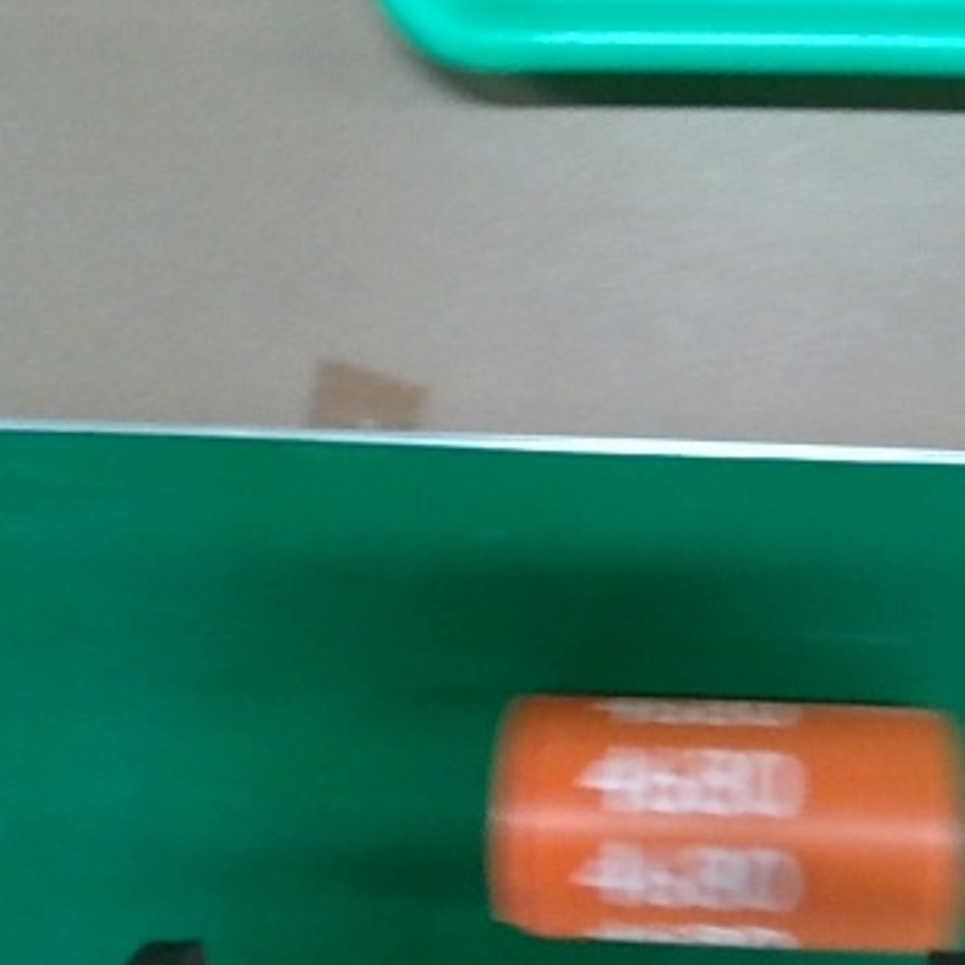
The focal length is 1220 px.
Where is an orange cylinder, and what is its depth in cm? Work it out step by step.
Location: (752, 824)
Opposite edges: (727, 945), (737, 702)
Size in the image = sqrt((737 - 727)**2 + (945 - 702)**2) = 243 px
Actual size ~ 4.0 cm
Depth = focal length * actual size / size in the image = 1220 * 4.0 / 243 = 20.1 cm
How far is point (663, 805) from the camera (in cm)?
19.7
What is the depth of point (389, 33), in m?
0.30
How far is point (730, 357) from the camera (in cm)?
30.6
